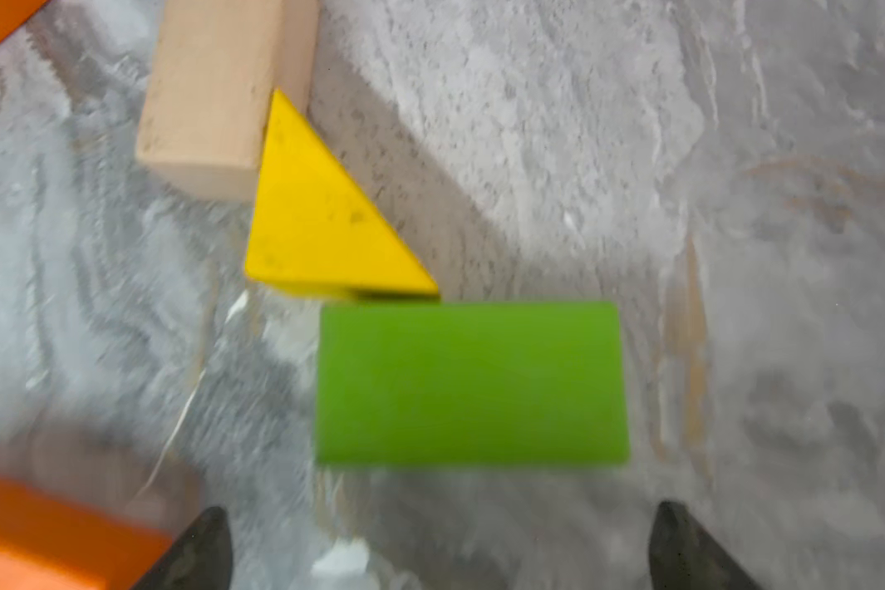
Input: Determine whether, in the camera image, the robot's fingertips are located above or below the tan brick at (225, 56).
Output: In the camera image, the robot's fingertips are below the tan brick at (225, 56).
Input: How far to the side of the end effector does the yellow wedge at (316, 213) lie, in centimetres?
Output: Close to 2.9 cm left.
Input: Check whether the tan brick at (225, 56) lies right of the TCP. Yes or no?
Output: No.
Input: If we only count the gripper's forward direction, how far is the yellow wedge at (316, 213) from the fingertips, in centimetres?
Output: Approximately 4.5 cm.
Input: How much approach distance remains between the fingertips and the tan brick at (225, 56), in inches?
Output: 2.7 in in the pointing direction.
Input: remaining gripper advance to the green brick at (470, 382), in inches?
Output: 0.9 in forward.
